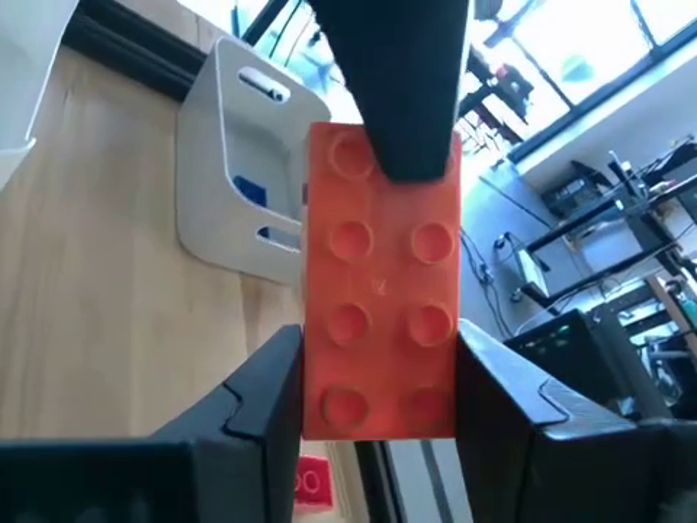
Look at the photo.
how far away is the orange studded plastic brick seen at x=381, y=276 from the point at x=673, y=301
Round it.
The distance is about 10 feet.
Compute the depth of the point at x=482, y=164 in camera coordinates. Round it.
Estimated at 14 feet.
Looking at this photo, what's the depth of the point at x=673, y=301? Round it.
Roughly 8 feet from the viewpoint.
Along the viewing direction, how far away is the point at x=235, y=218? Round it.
It's about 1 foot away.
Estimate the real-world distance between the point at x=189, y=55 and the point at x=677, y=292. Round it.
Somewhere around 10 feet.
